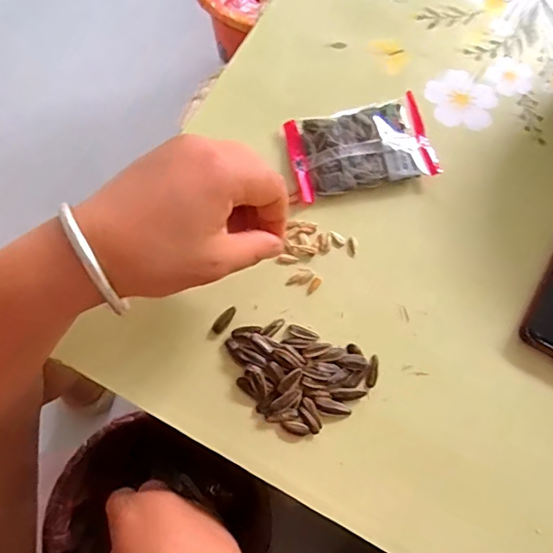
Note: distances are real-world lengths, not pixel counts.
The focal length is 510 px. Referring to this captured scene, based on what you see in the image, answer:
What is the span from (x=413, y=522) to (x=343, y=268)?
0.570ft

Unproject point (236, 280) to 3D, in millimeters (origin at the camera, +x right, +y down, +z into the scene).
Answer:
(-28, 3, 352)

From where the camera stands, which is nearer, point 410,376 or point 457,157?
point 410,376

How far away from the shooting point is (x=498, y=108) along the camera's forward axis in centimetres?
40.4

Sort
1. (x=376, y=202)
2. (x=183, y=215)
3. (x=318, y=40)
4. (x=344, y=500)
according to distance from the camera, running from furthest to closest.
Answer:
(x=318, y=40), (x=376, y=202), (x=344, y=500), (x=183, y=215)

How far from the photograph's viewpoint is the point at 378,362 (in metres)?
0.34

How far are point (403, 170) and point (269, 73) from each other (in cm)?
13.4

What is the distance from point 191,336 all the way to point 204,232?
0.377 feet

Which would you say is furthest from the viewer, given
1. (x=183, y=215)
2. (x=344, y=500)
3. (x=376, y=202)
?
(x=376, y=202)

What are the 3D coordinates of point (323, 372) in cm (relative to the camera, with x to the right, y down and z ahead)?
(3.1, 6.3, 33.3)

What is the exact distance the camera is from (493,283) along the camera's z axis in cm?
35.8

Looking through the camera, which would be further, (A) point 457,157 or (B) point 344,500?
(A) point 457,157

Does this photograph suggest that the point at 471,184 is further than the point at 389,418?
Yes

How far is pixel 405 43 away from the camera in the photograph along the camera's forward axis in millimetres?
424

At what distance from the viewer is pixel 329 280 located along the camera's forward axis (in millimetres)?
357

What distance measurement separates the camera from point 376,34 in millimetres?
426

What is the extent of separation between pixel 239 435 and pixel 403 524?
4.77 inches

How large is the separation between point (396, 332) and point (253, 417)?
112 millimetres

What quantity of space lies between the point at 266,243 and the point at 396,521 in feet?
0.66

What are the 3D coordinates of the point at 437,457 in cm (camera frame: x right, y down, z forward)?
(10.7, 12.0, 33.5)

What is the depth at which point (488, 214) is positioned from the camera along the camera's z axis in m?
0.37

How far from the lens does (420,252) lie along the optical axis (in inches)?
14.37

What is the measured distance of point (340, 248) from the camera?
364 millimetres
